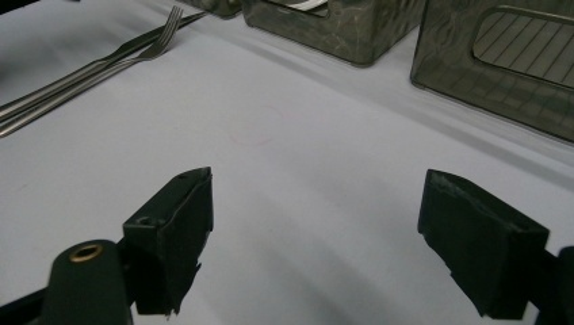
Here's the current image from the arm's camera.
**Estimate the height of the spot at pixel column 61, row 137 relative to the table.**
0 millimeters.

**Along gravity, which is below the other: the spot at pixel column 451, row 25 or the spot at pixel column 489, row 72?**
The spot at pixel column 489, row 72.

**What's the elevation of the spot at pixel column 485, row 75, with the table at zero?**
24 millimeters.

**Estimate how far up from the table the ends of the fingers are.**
47 millimeters.

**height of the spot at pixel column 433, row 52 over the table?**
28 millimeters.

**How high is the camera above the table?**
139 millimeters.

